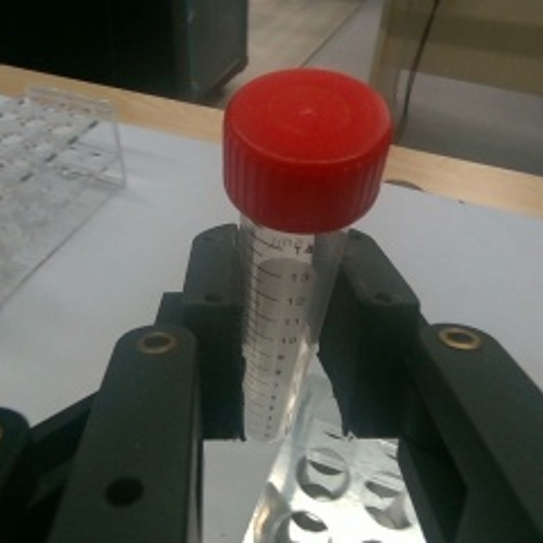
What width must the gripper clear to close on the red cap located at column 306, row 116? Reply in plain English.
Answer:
It's about 0.021 m across.
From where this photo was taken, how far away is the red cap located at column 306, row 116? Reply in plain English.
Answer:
Depth: 0.064 m.
